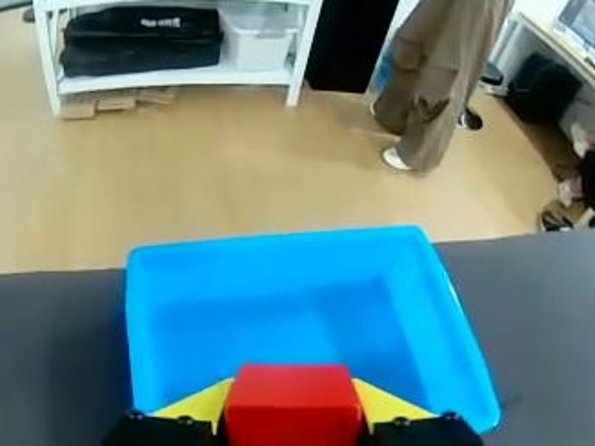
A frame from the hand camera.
What is the distance between the camera and the red cube located at (293, 441)? Report lengths in cm.
8.5
Point (503, 175) from point (186, 443), distance? Report lengths in cm.
211.6
The blue box located at (312, 250) and point (55, 119): which one is nearer to the camera?
blue box located at (312, 250)
how far away is the blue box located at (312, 250) from the red cube located at (293, 441)
Report lengths in cm.
19.4
Tell me the distance between the camera and point (503, 175). Report lengths in cm.
183.6
Please report the distance between the lens and point (82, 131). Report lengths in cm.
138.9
From where the camera is, is point (186, 443) the more distant one compared to point (459, 28)? Write 1 for yes and 0 for no.
0
